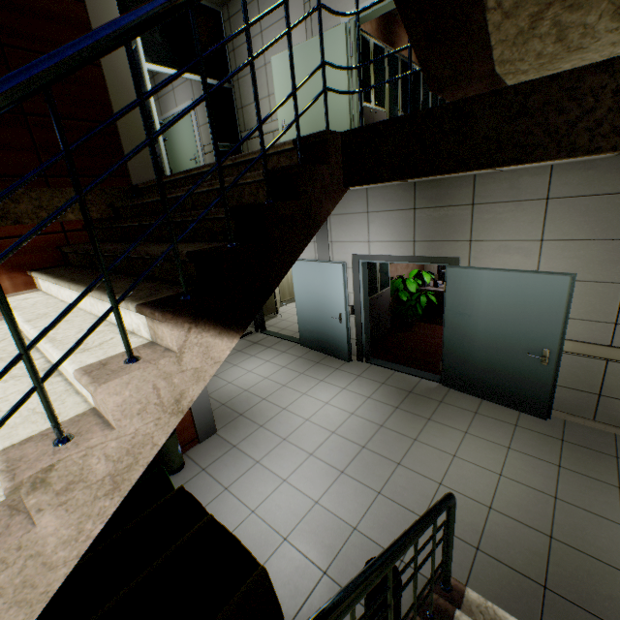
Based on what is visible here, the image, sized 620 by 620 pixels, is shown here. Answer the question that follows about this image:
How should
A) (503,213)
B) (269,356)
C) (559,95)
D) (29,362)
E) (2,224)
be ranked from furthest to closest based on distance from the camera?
(269,356) > (503,213) > (2,224) > (559,95) > (29,362)

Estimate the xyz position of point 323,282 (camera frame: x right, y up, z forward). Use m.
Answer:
(0.26, 0.55, 6.13)

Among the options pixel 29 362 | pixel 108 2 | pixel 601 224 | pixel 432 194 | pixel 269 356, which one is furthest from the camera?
pixel 269 356

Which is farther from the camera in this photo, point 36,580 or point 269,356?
point 269,356

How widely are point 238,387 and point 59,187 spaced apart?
4061 millimetres

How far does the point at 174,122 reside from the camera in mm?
1177

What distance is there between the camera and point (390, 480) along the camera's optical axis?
11.9 feet

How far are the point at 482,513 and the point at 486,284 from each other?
2.76 m

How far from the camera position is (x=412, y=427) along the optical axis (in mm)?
4406

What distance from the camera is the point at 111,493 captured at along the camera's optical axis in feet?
3.61

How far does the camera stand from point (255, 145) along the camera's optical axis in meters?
6.42

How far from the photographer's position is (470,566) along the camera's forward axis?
2723 millimetres

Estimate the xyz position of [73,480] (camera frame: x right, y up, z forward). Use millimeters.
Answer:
(-766, -553, 1003)

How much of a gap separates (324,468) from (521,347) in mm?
3084

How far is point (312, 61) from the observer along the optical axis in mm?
4910

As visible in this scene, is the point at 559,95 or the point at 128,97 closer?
the point at 559,95

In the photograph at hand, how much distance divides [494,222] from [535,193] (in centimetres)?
52

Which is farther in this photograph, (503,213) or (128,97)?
(503,213)

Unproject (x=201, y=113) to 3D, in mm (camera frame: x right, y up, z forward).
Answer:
(-2500, 4541, 7176)

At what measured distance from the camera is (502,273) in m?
4.10

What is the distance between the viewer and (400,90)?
624 centimetres

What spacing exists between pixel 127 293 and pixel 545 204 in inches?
178

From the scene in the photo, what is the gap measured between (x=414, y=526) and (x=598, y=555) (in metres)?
2.52
